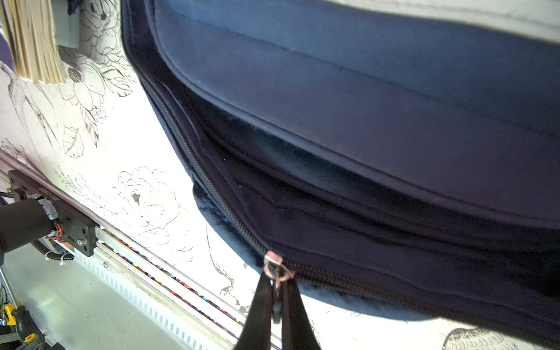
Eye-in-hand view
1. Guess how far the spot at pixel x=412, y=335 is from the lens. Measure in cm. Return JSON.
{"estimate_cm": 18}
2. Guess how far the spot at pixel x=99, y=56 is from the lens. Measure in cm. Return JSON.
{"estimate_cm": 21}
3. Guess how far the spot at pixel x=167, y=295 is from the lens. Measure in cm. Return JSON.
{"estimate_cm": 30}
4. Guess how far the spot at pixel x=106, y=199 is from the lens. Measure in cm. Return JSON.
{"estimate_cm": 29}
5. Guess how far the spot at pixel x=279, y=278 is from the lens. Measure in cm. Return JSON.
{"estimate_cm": 9}
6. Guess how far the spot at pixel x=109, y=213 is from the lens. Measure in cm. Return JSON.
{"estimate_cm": 29}
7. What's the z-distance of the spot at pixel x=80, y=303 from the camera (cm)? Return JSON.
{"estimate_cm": 42}
